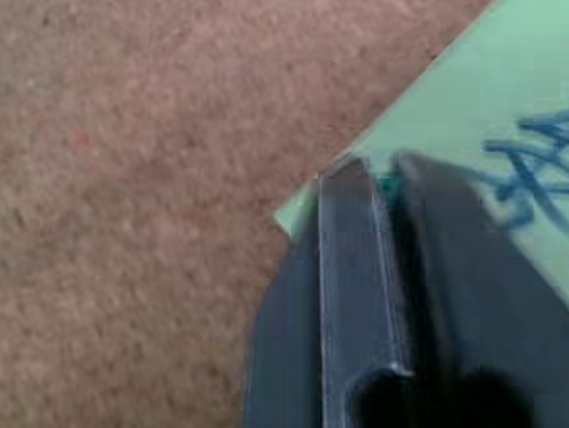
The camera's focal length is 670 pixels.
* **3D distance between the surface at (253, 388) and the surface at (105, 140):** 7.2 centimetres
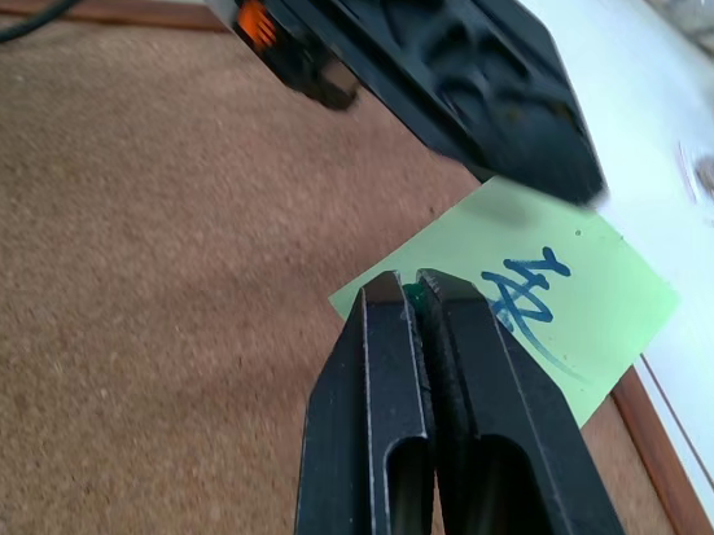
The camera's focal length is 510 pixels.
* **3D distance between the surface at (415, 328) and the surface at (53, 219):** 16.6 centimetres
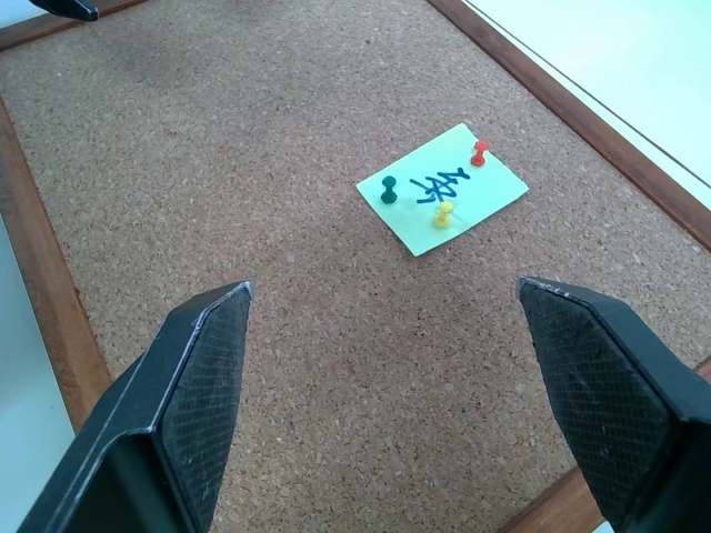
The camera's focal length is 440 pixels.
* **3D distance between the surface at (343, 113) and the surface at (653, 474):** 22.8 centimetres
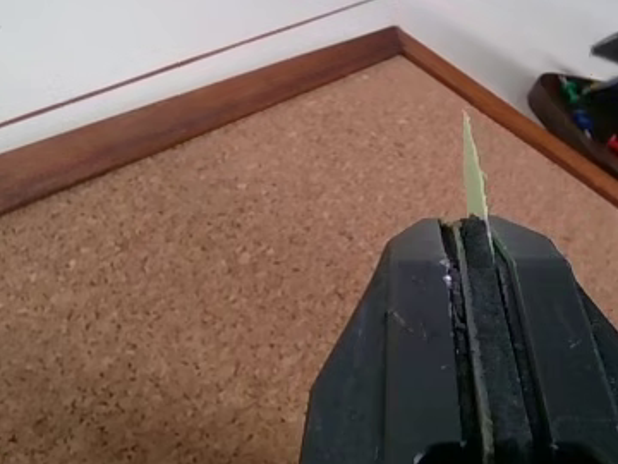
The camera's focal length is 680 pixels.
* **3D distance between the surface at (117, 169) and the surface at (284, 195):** 5.0 centimetres
